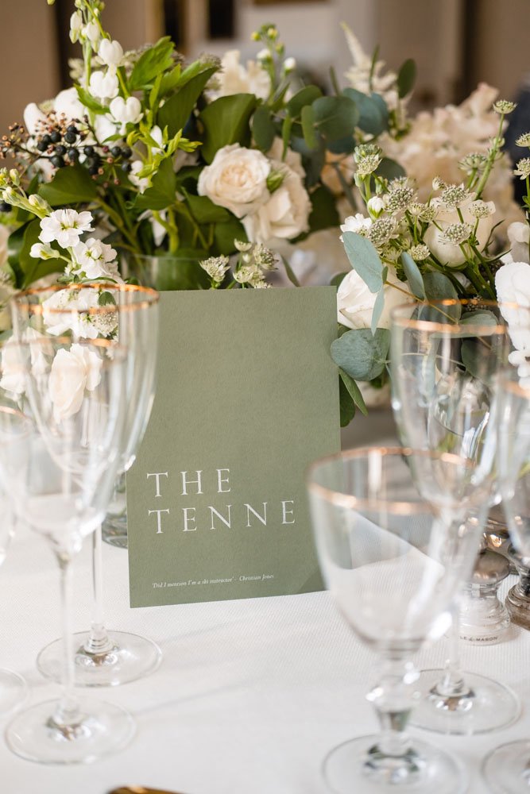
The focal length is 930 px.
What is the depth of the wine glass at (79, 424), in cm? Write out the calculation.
Edges: (87, 282), (92, 688)
Physical size: about 33.2 cm
Size in the image = sqrt((92 - 87)^2 + (688 - 282)^2) = 406 px
Depth = focal length * physical size / size in the image = 930 * 33.2 / 406 = 76.0 cm
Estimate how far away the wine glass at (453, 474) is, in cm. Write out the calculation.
Edges: (447, 299), (461, 735)
Physical size: about 33.9 cm
Size in the image = sqrt((461 - 447)^2 + (735 - 299)^2) = 436 px
Depth = focal length * physical size / size in the image = 930 * 33.9 / 436 = 72.3 cm
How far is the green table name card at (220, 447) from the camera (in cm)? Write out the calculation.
Edges: (232, 290), (232, 600)
Physical size: about 29.5 cm
Size in the image = 600 - 290 = 310 px
Depth = focal length * physical size / size in the image = 930 * 29.5 / 310 = 88.5 cm
